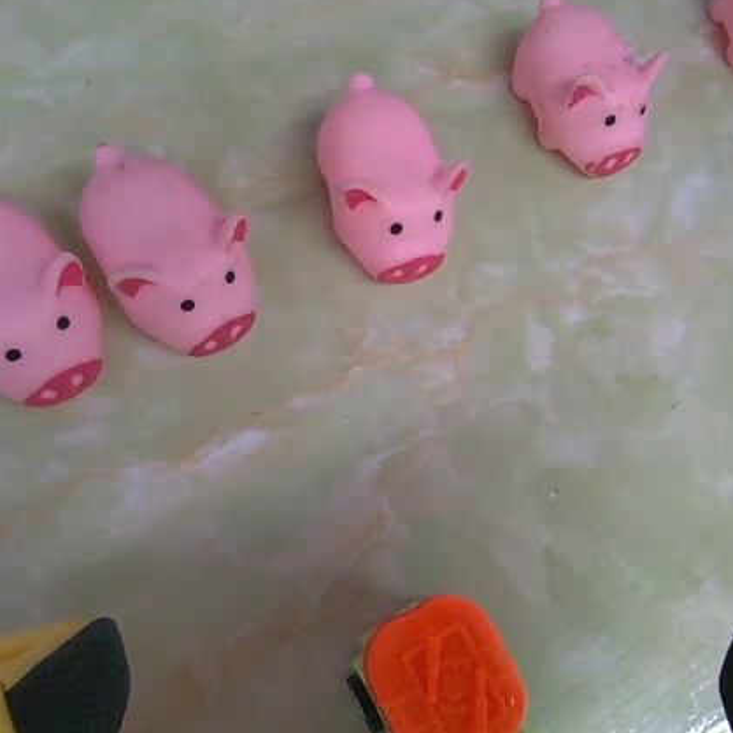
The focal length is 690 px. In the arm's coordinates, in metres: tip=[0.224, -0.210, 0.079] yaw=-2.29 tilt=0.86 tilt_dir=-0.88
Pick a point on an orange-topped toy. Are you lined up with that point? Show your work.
Orange-topped toy: pixel (437, 679)
Going straight down, the gripper lands at: (394, 618)
Gap right in the image ≈ 0.008 m
Gap up in the image ≈ -0.010 m
Image right, in the arm's axes = (cos(yaw), sin(yaw)) = (cos(-2.29), sin(-2.29)) = (-0.659, -0.752)
Image up, in the arm's axes = (-sin(yaw), cos(yaw)) = (0.752, -0.659)
Move = gap right · image right + gap up · image up = 0.008 · (-0.659, -0.752) + (-0.010) · (0.752, -0.659) = (-0.013, 0.001) m
Target = tip + move = (0.224, -0.210) + (-0.013, 0.001) = (0.211, -0.209) m
Distance to move = √((-0.013)² + 0.001²) = 0.013 m
Lined up (within 0.02 m)? 0.013 < 0.02, so yes
